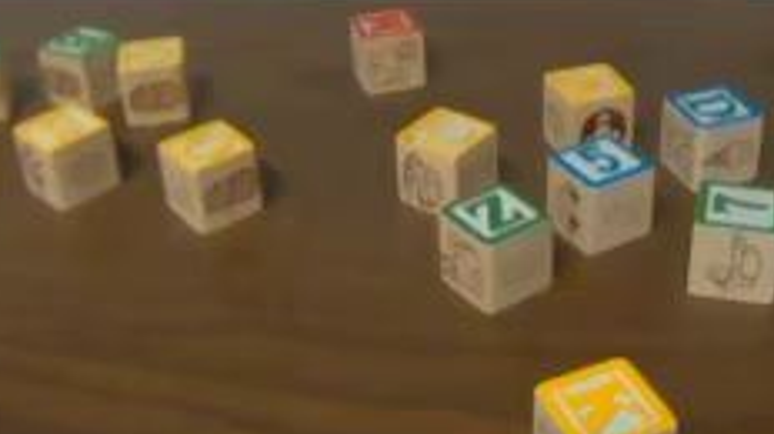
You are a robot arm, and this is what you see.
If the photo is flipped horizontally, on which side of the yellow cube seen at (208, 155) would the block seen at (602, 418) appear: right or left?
left
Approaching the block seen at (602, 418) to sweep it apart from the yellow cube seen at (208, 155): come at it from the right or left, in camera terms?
left
